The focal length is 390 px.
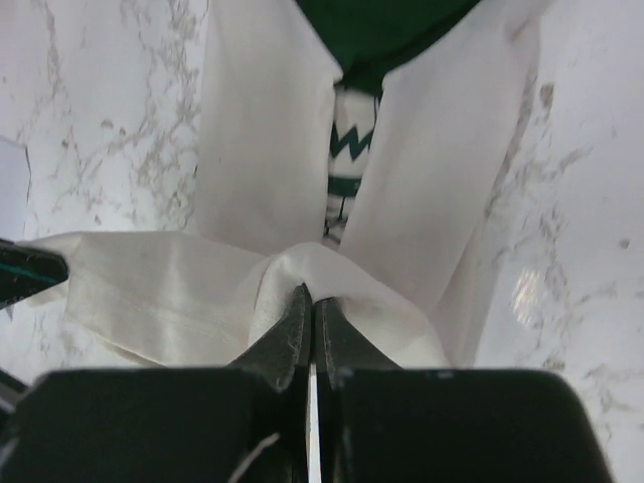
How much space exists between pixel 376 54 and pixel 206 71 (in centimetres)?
14.7

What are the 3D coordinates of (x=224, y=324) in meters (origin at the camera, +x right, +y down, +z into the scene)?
(-0.049, 0.042, 0.202)

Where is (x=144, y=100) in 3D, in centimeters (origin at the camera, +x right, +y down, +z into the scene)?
(-15.5, -12.6, 34.4)

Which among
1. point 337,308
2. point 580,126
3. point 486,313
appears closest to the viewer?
point 337,308

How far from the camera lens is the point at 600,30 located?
217 millimetres

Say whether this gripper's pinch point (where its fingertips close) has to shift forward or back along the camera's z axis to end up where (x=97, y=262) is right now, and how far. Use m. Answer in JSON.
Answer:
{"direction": "forward", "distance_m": 0.054}

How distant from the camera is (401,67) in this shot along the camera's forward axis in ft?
0.834

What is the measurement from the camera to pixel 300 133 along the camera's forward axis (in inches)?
11.39

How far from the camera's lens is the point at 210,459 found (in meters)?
0.030

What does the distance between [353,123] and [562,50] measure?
130 mm

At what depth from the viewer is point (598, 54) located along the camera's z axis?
21.8 centimetres

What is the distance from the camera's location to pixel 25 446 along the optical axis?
30 millimetres

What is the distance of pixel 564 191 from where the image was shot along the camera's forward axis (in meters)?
0.230

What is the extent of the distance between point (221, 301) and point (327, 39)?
179 millimetres

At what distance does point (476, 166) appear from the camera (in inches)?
9.71

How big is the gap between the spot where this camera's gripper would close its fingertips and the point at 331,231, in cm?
14.0

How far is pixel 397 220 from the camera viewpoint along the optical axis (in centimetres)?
26.3

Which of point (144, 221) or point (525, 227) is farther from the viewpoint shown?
point (144, 221)

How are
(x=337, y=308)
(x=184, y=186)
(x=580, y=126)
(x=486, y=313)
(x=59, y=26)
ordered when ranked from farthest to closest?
(x=59, y=26) → (x=184, y=186) → (x=486, y=313) → (x=580, y=126) → (x=337, y=308)

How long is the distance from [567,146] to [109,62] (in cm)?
37.7

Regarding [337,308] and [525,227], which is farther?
[525,227]

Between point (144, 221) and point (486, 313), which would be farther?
point (144, 221)

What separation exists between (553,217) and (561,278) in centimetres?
3.7

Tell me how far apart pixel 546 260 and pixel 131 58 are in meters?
0.368

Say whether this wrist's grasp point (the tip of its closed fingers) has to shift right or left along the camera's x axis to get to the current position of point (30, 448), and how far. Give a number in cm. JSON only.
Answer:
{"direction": "left", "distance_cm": 2.0}

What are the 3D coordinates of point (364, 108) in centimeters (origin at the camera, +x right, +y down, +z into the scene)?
(3.1, -9.3, 27.1)

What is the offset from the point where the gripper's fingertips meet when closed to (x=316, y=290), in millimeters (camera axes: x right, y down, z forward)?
(1, -4, -8)
